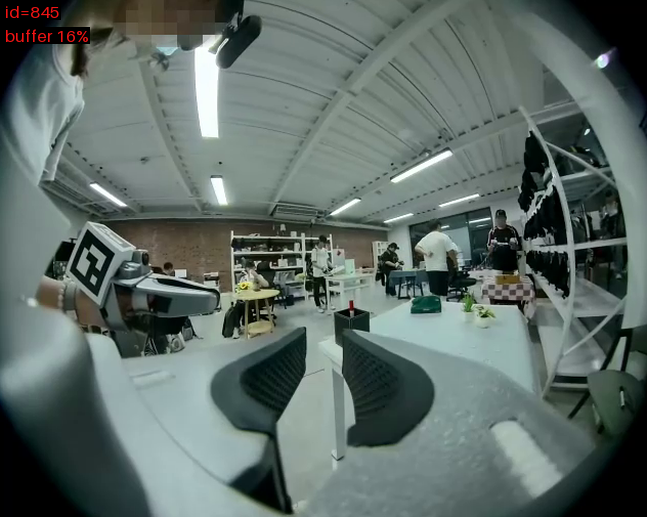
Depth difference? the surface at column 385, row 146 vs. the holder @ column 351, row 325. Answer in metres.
1.60
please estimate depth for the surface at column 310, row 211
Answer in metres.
4.39
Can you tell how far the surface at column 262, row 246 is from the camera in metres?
4.00
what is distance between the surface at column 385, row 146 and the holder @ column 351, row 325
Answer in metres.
2.72
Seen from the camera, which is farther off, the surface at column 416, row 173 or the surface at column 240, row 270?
surface at column 240, row 270
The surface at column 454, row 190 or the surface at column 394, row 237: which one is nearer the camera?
surface at column 454, row 190
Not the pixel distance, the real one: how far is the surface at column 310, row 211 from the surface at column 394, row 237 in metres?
2.95
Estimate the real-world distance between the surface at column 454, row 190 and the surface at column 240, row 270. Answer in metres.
6.03
